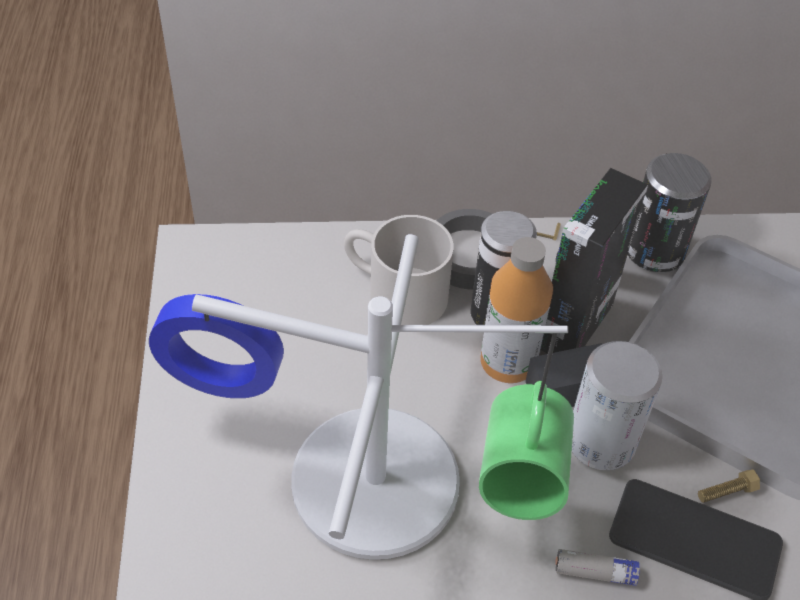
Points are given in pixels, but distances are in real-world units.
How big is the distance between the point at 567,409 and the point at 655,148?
720 millimetres

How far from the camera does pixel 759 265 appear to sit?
118.5cm

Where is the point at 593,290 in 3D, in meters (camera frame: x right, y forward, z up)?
(0.181, 1.017, 0.009)

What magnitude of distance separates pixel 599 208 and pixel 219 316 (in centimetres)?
36.5

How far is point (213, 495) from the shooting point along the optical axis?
0.995 m

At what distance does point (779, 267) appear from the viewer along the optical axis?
117.0 cm

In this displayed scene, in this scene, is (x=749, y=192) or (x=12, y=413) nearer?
(x=749, y=192)

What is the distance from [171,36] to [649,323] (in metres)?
0.677

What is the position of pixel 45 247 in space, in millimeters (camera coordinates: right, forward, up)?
(-708, 2174, 105)

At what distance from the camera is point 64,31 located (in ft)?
8.553

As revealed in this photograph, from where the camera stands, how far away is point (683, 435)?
1.045 m

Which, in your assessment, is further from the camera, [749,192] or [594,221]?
[749,192]

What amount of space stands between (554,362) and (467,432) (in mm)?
108

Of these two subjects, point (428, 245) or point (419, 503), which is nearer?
point (419, 503)

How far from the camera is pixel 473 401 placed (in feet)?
3.509

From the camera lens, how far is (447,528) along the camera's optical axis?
0.982 metres

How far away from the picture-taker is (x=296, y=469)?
999 mm
